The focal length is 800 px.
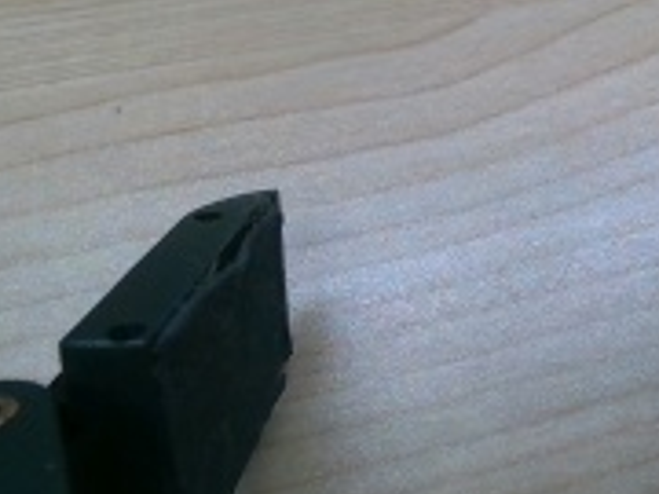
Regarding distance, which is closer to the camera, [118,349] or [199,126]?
[118,349]

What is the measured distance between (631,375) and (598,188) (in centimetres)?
2.9

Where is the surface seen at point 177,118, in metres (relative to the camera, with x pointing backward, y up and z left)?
(-0.132, 0.021, 0.023)

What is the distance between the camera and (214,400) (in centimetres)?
7.7

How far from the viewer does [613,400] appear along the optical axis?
0.101 m

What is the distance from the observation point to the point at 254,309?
0.281ft

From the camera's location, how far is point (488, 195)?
11.7 centimetres

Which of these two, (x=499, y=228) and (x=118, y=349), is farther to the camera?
(x=499, y=228)

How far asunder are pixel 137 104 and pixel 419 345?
62 millimetres

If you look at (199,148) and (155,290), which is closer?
(155,290)

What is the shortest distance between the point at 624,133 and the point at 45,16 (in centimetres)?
10.1

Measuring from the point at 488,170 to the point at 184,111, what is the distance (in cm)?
5.0

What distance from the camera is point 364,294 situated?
0.113 metres

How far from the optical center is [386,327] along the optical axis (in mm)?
111

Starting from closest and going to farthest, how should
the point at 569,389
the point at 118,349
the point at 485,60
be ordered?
the point at 118,349 → the point at 569,389 → the point at 485,60

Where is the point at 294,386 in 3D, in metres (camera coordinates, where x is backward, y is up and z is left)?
(-0.110, -0.018, 0.004)

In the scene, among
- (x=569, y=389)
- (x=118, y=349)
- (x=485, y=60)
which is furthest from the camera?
(x=485, y=60)

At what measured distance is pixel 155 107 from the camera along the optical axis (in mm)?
133

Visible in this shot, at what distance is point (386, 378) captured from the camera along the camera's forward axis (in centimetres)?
10.8

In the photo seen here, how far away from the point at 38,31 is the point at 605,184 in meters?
0.099

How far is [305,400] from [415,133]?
0.044 m

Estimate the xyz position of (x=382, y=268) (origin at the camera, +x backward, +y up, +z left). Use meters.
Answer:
(-0.115, -0.003, -0.008)

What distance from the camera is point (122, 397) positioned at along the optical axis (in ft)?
0.224
